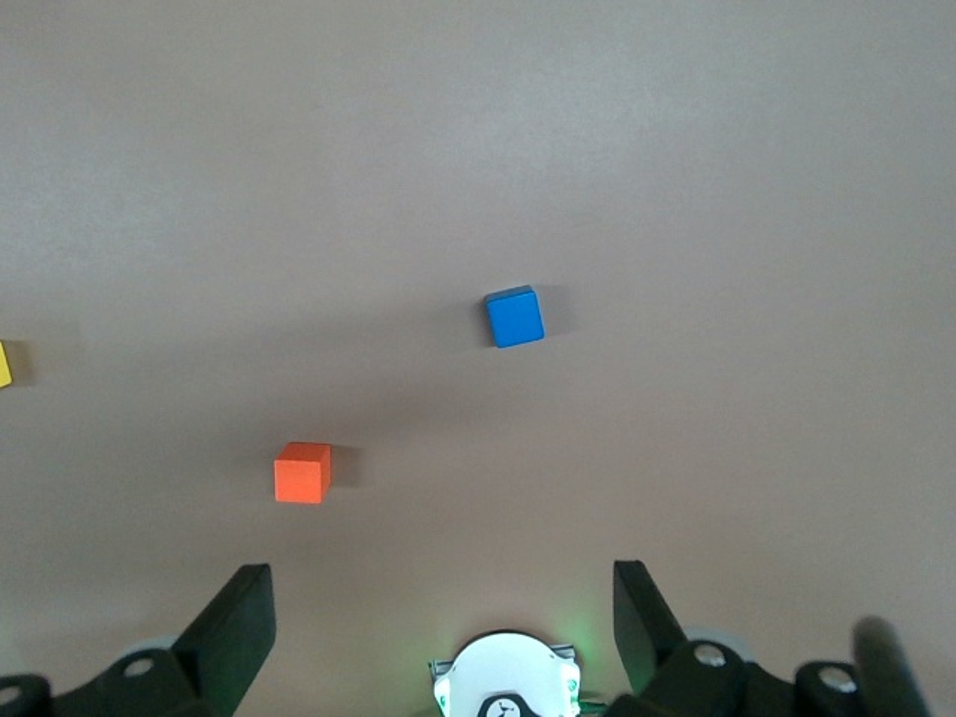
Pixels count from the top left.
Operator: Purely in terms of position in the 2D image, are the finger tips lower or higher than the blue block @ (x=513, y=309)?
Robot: lower
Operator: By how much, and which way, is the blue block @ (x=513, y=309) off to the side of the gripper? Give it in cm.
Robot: 4.6cm to the right
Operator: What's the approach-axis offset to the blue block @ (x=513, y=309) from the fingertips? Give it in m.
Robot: 0.418m
